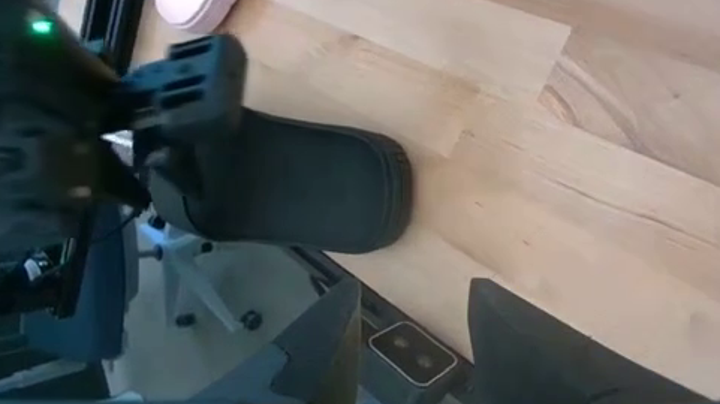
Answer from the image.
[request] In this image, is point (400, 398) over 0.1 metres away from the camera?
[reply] yes
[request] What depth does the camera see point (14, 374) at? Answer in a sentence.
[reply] In this image, the depth of point (14, 374) is roughly 1.272 metres.
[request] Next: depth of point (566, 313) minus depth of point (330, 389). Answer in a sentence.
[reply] From the viewpoint, point (566, 313) is farther than point (330, 389) by approximately 0.189 metres.
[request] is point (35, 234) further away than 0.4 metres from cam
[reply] no
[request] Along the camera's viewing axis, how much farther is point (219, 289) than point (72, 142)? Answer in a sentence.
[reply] From the camera, point (219, 289) is more distant than point (72, 142) by 1.543 metres.
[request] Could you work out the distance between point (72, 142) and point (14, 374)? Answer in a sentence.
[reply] A string stretched from point (72, 142) to point (14, 374) would measure 1.390 metres.
